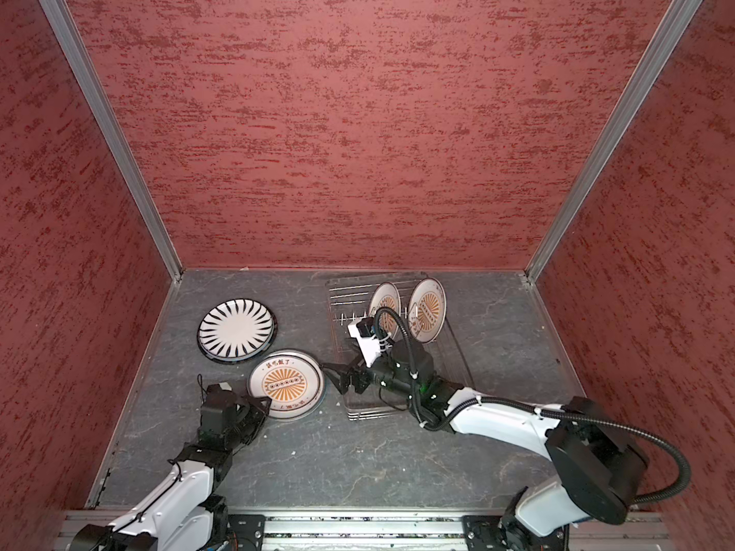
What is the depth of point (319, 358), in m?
1.022
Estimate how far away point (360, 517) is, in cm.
78.5
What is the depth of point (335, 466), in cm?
84.7
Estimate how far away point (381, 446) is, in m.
0.876
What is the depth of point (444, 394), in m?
0.652
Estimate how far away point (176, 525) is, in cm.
52.7
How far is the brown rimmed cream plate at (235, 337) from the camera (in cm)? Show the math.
Opposite edges: (195, 337), (275, 337)
Real size ≈ 22.3 cm
Apparent size = 275 - 195 = 80 px
Focal length ≈ 370 px
Distance = focal length * real size / apparent size = 370 * 22.3 / 80 = 103.1 cm
